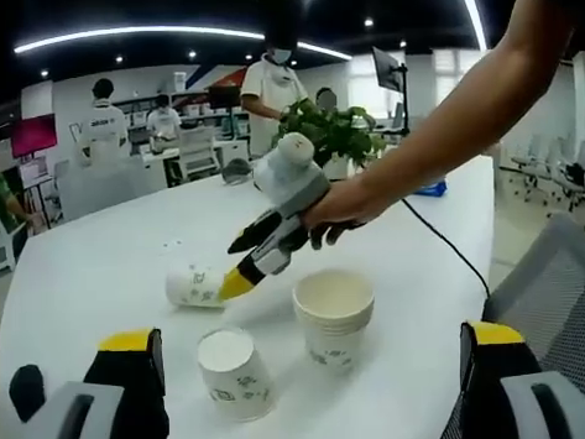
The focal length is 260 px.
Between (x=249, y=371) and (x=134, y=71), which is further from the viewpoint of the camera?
(x=134, y=71)

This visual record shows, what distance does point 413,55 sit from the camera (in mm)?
4379

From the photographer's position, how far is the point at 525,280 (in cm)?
24.4

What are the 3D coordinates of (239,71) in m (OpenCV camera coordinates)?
(-1.408, -3.736, 5.800)

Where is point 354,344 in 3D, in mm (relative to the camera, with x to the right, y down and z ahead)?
(57, 119, 224)

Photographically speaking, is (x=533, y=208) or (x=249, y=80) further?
(x=533, y=208)

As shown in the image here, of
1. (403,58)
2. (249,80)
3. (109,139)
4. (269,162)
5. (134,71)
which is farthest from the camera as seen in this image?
(403,58)

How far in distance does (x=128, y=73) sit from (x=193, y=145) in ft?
10.302

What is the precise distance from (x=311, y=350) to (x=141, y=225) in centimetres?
67.4

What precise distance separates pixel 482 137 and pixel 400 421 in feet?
0.979

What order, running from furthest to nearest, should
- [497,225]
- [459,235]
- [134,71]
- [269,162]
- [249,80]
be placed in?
[134,71] > [497,225] > [249,80] > [459,235] > [269,162]

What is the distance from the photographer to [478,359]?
64 millimetres

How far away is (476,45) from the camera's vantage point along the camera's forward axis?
335.7cm

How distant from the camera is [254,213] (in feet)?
2.419

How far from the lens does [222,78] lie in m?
5.723

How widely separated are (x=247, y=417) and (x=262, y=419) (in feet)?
0.048

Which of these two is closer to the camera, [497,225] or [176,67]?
[497,225]

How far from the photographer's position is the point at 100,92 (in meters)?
1.660

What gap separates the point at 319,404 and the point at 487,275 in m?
0.357

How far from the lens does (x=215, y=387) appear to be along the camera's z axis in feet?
0.612

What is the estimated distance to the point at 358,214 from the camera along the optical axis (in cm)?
28.0

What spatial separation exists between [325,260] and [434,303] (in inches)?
8.41

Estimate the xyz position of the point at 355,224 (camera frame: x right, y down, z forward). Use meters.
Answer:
(0.075, 0.006, 0.306)
